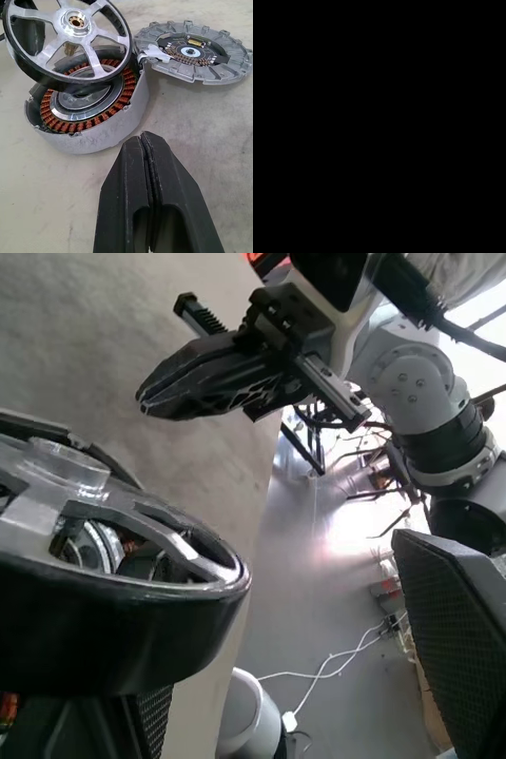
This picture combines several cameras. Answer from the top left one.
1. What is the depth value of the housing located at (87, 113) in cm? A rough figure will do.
Roughly 12 cm from the viewpoint.
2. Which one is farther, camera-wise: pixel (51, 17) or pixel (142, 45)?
Pixel (142, 45) is more distant.
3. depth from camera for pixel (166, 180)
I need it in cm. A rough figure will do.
Close to 6 cm.
